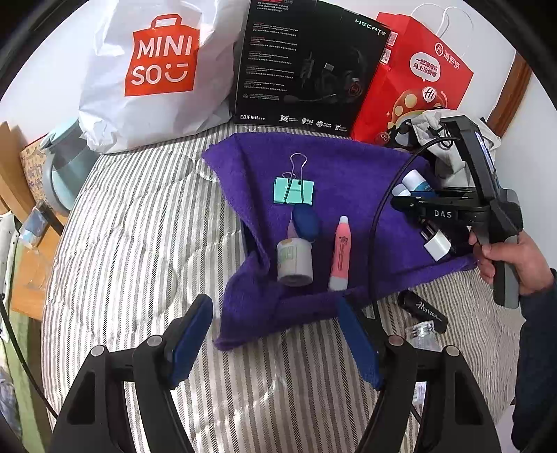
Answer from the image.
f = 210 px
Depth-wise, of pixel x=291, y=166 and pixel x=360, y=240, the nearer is pixel x=360, y=240.
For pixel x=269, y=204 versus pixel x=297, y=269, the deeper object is pixel x=269, y=204.
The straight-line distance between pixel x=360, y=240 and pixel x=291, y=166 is 13 centimetres.
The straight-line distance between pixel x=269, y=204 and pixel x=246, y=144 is 8 centimetres.
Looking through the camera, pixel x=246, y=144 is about 23 centimetres away.
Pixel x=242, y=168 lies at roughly 20 centimetres from the camera.
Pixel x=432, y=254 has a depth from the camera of 22 centimetres.
